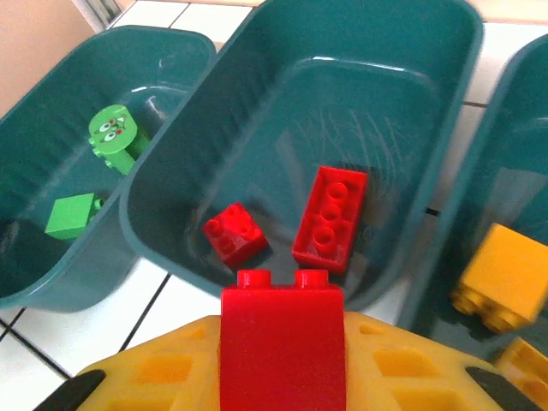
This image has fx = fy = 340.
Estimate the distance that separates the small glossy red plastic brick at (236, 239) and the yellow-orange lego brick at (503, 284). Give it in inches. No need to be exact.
About 6 inches
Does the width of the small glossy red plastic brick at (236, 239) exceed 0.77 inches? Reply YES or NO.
YES
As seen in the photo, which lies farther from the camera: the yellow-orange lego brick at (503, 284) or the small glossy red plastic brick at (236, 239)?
The small glossy red plastic brick
